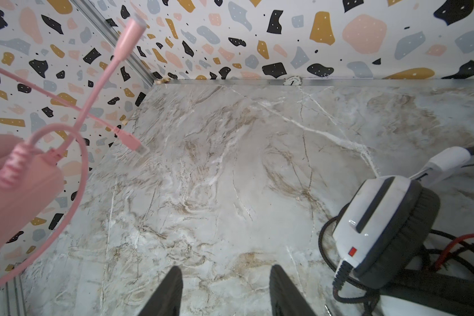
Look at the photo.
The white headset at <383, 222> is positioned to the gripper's right.
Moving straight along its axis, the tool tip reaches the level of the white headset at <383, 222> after 5cm.
